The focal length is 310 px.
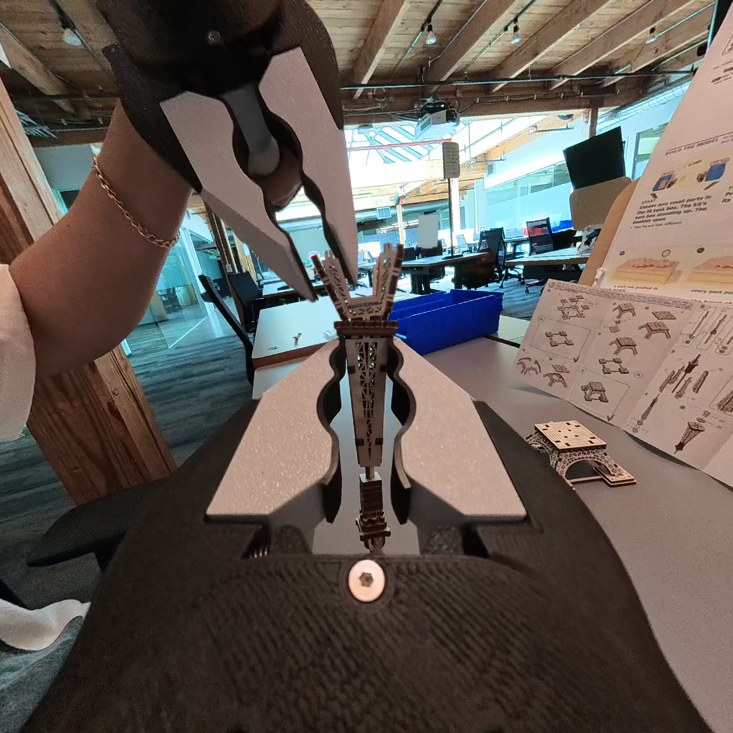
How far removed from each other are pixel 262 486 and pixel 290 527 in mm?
12

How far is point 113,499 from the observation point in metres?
0.45

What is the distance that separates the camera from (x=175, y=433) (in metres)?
2.24

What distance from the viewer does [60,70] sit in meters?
3.44

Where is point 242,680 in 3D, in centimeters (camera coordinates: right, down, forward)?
(-1.6, 4.1, 4.0)

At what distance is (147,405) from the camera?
2.940ft

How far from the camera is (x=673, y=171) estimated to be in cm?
40.8

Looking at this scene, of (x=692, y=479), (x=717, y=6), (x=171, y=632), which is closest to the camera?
(x=171, y=632)

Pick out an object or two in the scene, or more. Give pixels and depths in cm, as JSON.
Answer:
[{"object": "projector", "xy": [438, 119], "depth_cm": 464.0}, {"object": "grey work table", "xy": [634, 535], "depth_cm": 25.1}, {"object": "thick wooden post", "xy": [91, 416], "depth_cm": 72.5}, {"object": "folded instruction sheet", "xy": [619, 357], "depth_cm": 39.6}, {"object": "blue parts bin", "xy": [448, 317], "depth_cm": 72.5}, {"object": "dark monitor", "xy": [594, 159], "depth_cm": 159.4}]

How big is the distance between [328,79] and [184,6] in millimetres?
64

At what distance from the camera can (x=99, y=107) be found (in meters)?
3.85

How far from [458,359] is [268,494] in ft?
2.14

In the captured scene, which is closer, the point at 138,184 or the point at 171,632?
the point at 171,632

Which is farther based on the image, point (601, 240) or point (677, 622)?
point (601, 240)

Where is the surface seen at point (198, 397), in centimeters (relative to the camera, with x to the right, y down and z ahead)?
(-152.7, 28.7, 279.9)

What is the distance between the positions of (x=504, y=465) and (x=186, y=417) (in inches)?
111.65

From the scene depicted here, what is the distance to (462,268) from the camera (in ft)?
12.02

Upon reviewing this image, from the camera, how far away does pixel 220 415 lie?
2.39 meters
